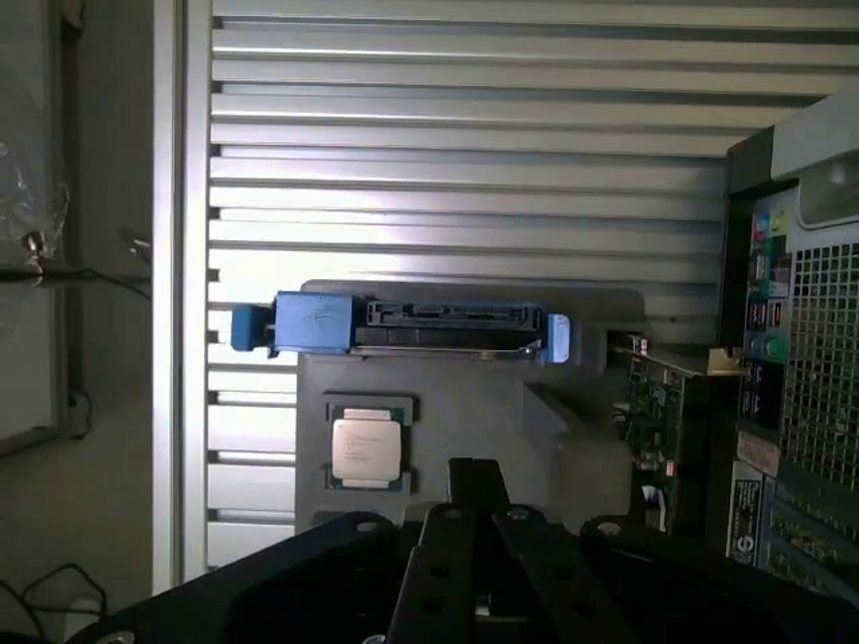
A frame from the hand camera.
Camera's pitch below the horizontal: 87°
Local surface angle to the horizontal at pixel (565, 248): 0°
